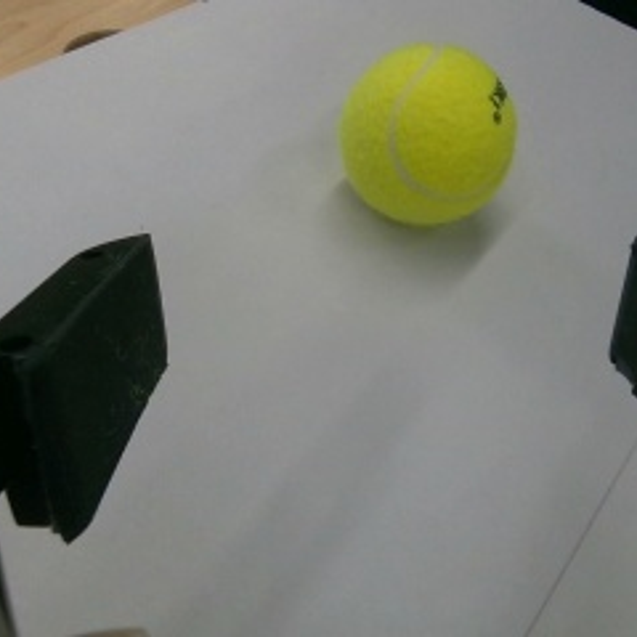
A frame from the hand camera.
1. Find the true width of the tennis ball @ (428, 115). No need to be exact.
I'd put it at 6 cm.
